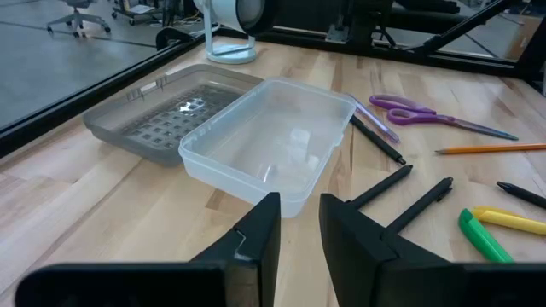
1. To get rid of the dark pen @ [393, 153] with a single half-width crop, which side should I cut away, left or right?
right
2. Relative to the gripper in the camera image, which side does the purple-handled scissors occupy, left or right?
right
